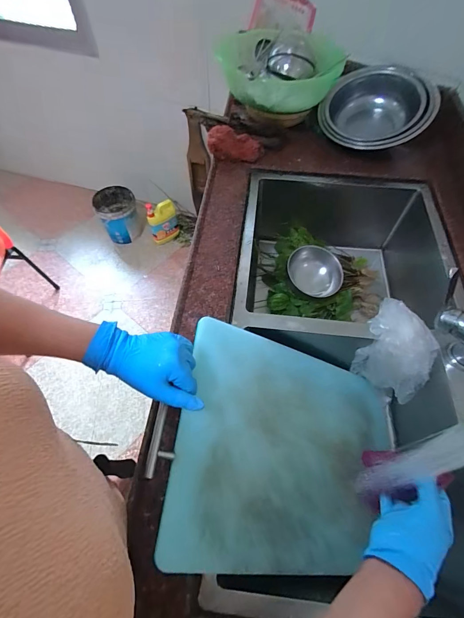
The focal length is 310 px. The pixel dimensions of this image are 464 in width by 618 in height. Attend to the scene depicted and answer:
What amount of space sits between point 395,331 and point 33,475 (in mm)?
512

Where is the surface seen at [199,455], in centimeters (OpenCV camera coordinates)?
(-4.2, 18.9, 40.6)

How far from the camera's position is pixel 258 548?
0.39 meters

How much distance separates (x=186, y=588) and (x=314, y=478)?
0.724ft

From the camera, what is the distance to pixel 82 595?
0.542 feet

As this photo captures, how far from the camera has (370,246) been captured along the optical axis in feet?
2.89

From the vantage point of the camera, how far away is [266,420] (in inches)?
18.75

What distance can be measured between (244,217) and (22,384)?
0.55m

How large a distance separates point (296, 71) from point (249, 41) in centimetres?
16.7

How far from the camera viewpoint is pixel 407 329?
1.691 ft

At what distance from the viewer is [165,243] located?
168.9 centimetres

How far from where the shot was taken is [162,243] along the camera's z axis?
1.69m

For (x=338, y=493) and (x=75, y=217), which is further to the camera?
(x=75, y=217)

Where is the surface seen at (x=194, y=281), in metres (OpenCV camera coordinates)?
(-0.069, -0.052, 0.583)

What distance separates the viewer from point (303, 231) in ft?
2.78

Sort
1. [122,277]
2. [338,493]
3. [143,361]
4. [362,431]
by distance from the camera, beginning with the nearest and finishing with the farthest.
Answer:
[143,361] → [338,493] → [362,431] → [122,277]

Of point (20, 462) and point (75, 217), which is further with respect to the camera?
point (75, 217)

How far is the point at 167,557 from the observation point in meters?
0.34

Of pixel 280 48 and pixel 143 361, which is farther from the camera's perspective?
pixel 280 48

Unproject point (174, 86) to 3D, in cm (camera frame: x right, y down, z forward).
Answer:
(-25.7, -98.6, 138.8)

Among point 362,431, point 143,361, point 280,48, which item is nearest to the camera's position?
point 143,361

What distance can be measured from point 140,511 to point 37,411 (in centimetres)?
24.9

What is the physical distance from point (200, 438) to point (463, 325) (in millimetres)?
423
